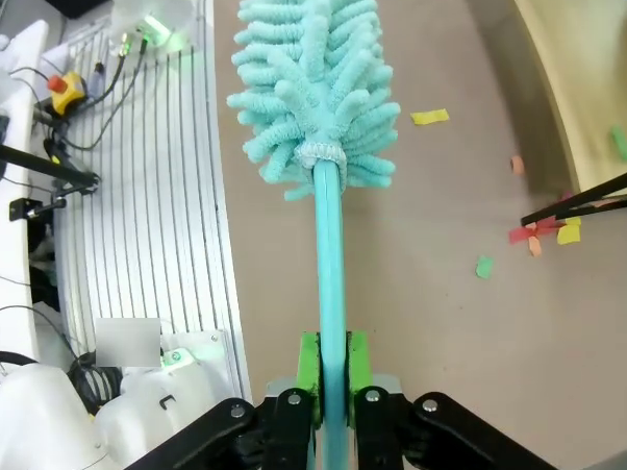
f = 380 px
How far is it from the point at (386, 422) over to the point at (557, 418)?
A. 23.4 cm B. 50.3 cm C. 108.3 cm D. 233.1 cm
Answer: B
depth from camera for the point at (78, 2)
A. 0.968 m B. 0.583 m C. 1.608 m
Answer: C
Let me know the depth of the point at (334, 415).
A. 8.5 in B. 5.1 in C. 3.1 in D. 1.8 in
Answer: B
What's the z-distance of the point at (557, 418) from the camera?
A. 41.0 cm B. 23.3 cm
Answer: A
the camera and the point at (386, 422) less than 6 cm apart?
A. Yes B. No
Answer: B
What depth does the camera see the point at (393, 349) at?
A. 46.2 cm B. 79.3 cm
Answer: A
